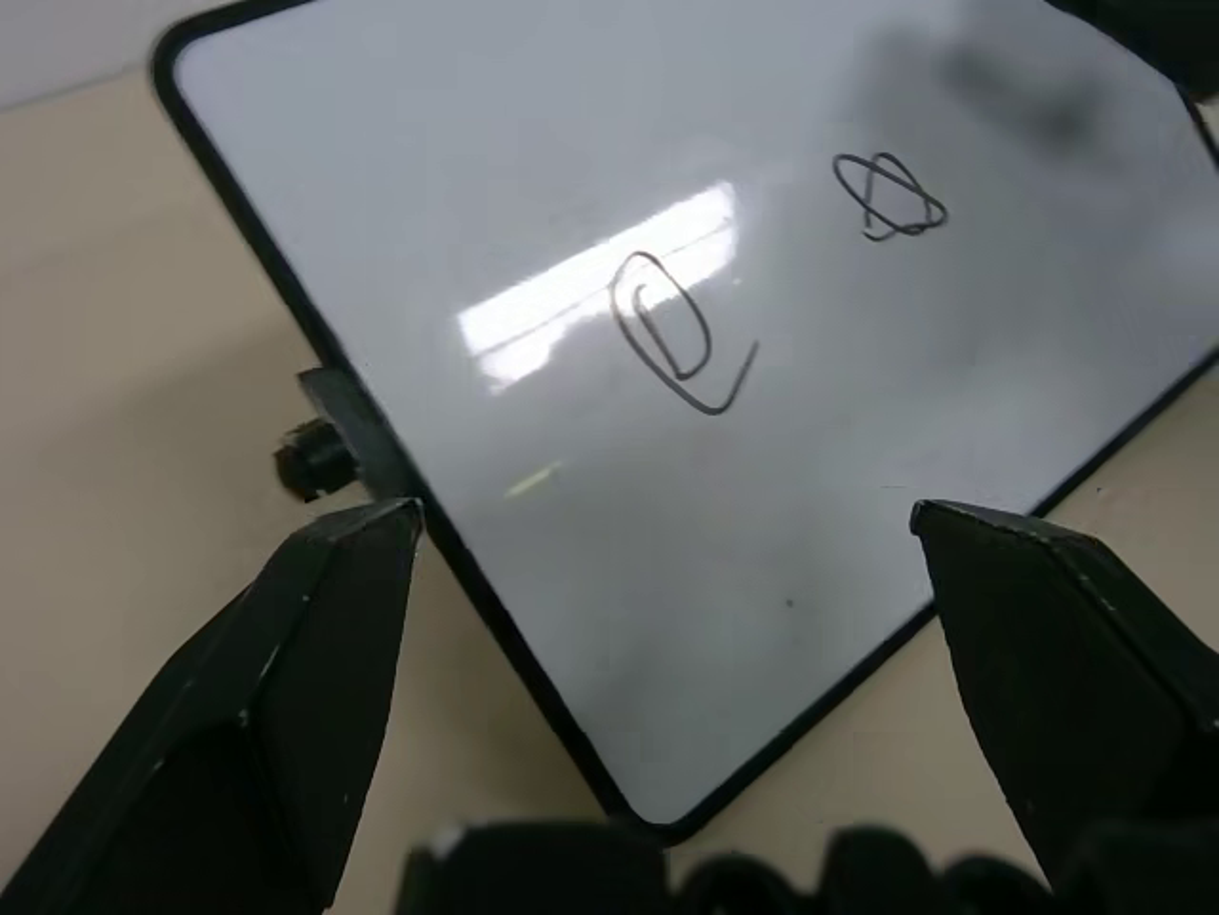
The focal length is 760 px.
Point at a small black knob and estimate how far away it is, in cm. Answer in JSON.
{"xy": [309, 462], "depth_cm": 13.3}
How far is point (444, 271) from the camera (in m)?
0.149
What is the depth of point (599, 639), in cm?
14.9
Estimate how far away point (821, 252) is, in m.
0.182
